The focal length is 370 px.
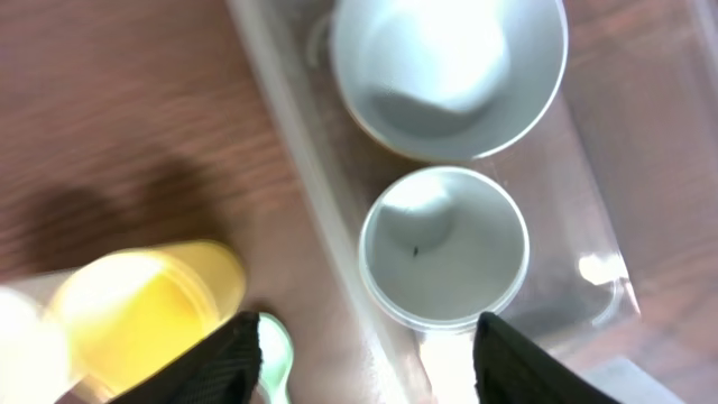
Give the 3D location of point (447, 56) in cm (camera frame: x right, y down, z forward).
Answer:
(5.4, -9.2, 22.9)

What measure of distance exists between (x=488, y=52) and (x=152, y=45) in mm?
221

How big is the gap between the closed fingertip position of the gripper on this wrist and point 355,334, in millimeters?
176

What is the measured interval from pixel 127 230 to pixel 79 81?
0.349 ft

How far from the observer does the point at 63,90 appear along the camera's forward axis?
24.6 cm

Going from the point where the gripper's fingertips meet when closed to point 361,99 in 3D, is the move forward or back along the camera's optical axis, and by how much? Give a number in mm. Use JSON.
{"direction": "forward", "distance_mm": 123}

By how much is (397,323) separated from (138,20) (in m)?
0.27

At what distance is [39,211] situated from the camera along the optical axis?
0.825ft

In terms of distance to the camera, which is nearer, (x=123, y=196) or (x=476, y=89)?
(x=476, y=89)

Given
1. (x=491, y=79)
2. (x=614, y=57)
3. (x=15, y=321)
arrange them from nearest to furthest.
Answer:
1. (x=15, y=321)
2. (x=491, y=79)
3. (x=614, y=57)

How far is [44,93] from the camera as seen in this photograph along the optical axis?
0.25m

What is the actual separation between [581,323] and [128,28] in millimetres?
377

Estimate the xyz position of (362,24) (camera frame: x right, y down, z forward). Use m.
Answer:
(0.001, -0.105, 0.212)

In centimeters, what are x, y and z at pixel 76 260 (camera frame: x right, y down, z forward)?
(-20.1, 4.1, 25.4)

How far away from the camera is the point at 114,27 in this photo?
0.797 feet

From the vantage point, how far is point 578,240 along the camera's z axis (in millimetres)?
256

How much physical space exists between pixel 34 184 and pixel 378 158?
24.0 cm

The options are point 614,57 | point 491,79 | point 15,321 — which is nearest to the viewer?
point 15,321

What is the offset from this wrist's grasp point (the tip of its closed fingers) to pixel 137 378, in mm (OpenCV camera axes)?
(-111, 54, 85)

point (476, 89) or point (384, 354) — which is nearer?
point (476, 89)

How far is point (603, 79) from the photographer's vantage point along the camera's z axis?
24.9 cm

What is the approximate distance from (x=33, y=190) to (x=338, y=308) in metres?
0.23

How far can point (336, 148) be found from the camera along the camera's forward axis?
0.25 metres

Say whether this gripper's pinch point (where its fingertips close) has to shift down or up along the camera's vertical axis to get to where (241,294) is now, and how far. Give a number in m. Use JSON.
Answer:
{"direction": "down", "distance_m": 0.029}

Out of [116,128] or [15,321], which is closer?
[15,321]

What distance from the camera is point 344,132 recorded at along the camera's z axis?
0.819 ft

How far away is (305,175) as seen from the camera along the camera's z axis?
252mm
